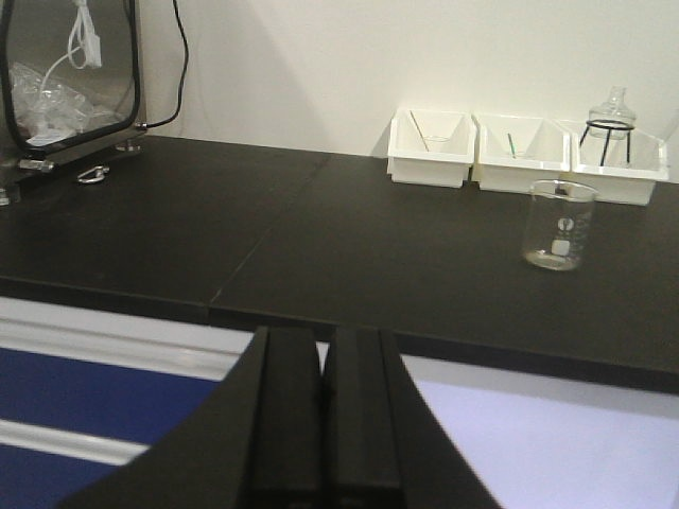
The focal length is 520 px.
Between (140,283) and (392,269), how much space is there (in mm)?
287

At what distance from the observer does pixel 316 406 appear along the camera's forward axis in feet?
0.307

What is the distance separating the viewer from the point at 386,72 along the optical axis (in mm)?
1131

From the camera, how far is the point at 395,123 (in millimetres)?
991

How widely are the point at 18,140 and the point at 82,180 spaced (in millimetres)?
133

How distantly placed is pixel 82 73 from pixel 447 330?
0.779 metres

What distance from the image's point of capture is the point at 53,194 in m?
0.832

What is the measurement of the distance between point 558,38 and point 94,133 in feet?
2.998

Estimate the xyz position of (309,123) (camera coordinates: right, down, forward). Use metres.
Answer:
(-0.040, -0.243, 1.189)

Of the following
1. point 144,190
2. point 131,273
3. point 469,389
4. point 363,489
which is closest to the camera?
point 363,489

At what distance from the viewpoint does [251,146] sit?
1208 millimetres

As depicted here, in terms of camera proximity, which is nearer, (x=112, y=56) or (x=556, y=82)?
(x=112, y=56)

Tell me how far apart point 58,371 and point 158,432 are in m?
0.129

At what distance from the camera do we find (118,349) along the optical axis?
0.558 metres

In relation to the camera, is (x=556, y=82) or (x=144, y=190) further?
(x=556, y=82)

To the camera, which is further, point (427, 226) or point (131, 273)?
point (427, 226)

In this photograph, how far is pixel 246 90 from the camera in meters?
1.181

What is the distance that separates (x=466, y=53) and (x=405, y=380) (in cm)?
111.1

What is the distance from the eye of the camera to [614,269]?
2.114 feet

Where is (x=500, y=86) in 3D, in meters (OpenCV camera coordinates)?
(0.365, -0.304, 1.114)

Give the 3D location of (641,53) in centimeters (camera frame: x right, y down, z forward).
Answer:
(62.7, -35.4, 105.7)

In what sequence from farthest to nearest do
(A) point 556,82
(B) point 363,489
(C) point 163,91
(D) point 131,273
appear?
(C) point 163,91, (A) point 556,82, (D) point 131,273, (B) point 363,489

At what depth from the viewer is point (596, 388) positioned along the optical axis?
48.8 centimetres
